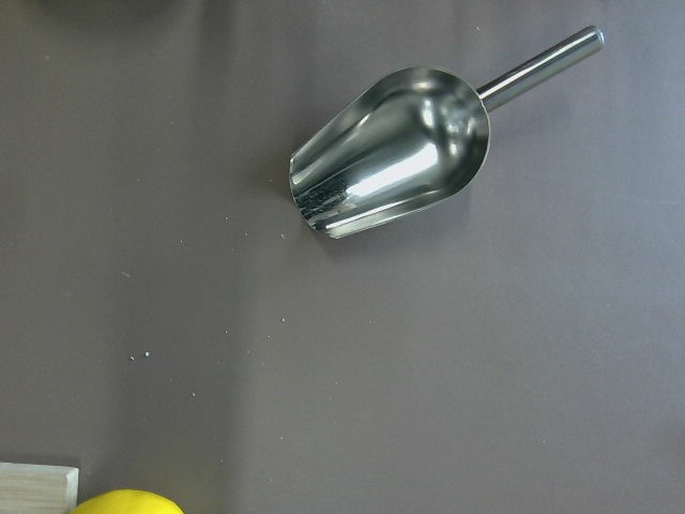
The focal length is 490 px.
Tell me how far into the scene the metal scoop located at (391, 149) sits, measured from the camera.
Answer:
Around 14.1 in
what depth is point (60, 495) at
Answer:
Around 13.7 in
i need the depth for point (196, 401)
Answer:
Around 14.3 in
